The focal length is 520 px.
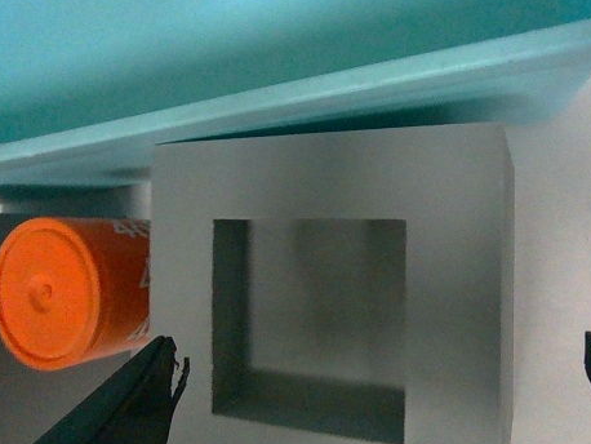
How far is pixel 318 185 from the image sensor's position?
12.7 centimetres

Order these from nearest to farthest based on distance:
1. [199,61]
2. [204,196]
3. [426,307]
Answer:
[426,307], [204,196], [199,61]

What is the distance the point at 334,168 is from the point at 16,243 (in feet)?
0.37

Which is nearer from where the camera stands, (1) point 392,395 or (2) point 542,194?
(1) point 392,395

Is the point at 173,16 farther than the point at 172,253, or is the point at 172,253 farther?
the point at 173,16

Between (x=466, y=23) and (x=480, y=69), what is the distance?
4.22 inches

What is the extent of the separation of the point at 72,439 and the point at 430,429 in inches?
2.93

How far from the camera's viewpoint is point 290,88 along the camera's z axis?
0.356ft

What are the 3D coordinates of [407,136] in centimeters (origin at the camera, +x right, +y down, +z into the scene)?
(2.6, -2.0, 11.8)

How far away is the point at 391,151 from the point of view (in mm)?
119

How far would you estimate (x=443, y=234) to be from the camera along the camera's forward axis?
0.11 m

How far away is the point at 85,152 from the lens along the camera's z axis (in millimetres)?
145

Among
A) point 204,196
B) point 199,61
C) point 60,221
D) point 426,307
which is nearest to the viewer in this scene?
point 426,307

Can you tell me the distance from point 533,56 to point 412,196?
4.0 cm

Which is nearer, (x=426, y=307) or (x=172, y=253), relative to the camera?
(x=426, y=307)

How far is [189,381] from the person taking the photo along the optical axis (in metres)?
0.14

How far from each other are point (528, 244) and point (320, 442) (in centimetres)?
10.6

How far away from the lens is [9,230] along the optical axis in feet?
0.65

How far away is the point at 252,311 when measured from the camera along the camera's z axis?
14.8 centimetres

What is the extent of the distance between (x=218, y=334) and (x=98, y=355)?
1.88 inches

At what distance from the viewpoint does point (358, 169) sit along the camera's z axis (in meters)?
0.12

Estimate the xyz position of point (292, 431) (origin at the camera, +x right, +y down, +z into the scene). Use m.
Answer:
(-0.001, 0.052, 0.127)

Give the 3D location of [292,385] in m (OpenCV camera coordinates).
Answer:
(-0.001, 0.045, 0.140)
